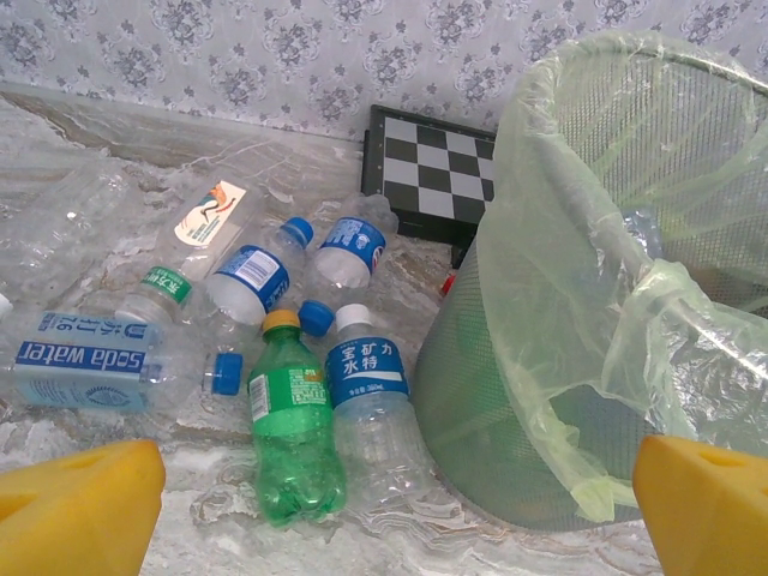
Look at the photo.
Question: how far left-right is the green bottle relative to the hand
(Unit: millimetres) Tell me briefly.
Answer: Around 71 millimetres to the left.

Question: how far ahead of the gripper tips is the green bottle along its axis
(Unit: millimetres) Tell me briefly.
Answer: Looks like 182 millimetres.

